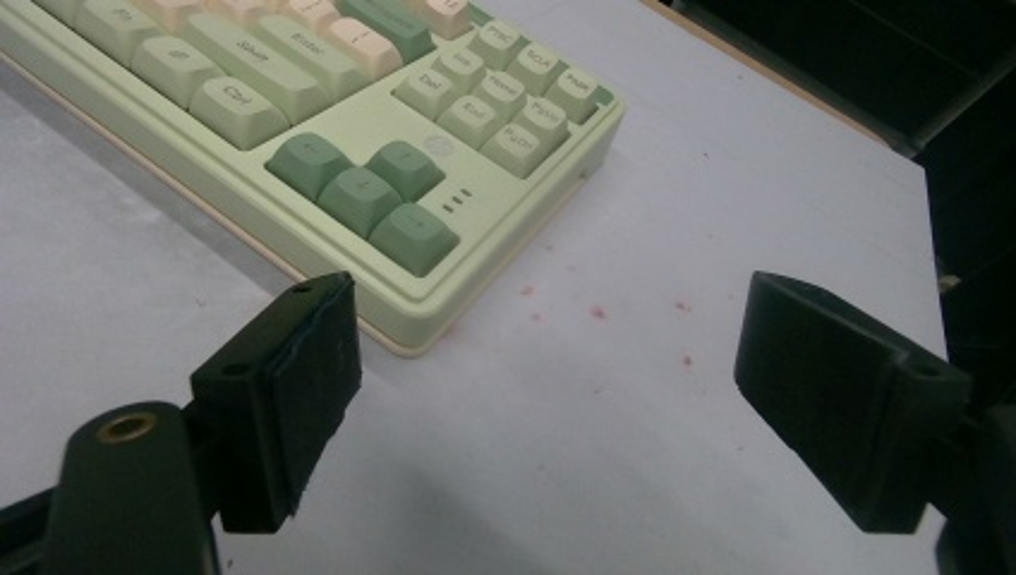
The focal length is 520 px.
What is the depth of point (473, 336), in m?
0.164
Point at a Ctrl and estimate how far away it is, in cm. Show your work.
Position in the image: (231, 109)
Endpoints: (222, 135), (254, 92)
Apparent span = √((254 − 222)² + (135 − 92)²) = 54 px
True span ≈ 1.6 cm
Depth = focal length × true span / apparent span = 520 × 1.6 / 54 = 15.4 cm
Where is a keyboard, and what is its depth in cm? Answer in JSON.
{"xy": [379, 130], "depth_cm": 17.2}
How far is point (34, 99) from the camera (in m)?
0.163
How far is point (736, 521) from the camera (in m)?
0.155
